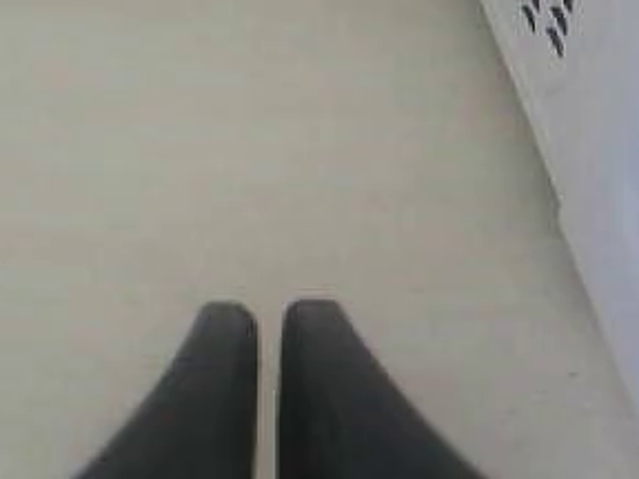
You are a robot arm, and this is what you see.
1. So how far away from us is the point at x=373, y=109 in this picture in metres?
0.515 m.
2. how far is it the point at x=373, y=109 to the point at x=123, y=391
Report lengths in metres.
0.207 m.
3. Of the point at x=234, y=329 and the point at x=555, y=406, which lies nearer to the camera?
The point at x=234, y=329.
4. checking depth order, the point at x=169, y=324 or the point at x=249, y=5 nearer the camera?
The point at x=169, y=324.
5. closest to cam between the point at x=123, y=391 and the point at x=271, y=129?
The point at x=123, y=391.
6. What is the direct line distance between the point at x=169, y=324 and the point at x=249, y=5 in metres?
0.255 m.
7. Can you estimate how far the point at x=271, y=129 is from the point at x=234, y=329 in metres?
0.391 m.
